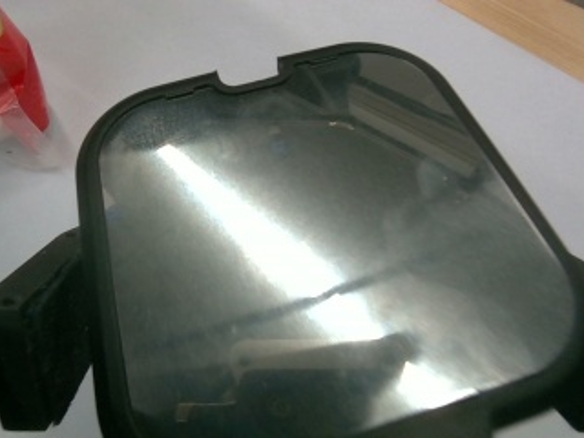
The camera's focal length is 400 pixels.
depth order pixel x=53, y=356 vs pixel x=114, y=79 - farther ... pixel x=114, y=79
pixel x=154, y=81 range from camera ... 20 cm
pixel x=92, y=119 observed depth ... 18 cm
